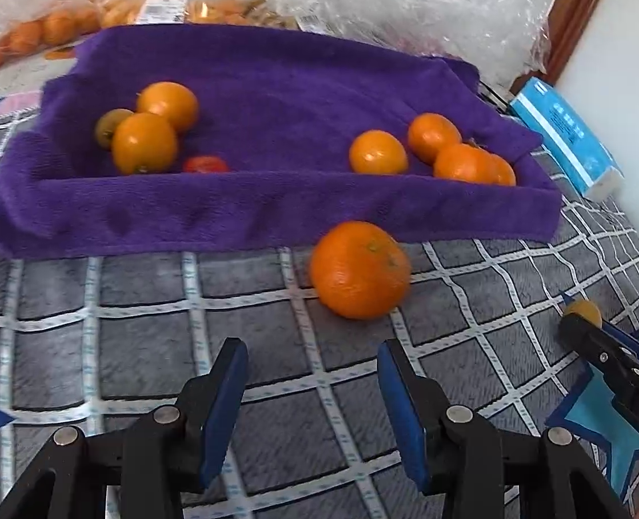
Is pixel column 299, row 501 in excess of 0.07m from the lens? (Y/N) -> Y
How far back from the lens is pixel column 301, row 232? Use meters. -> 0.151m from the camera.
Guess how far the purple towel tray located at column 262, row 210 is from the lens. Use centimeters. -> Estimated at 13.7cm.
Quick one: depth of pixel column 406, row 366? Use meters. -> Depth: 0.096m.
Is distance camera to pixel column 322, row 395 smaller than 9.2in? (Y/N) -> Y
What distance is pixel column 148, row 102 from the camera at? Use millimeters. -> Roughly 158mm from the viewpoint.
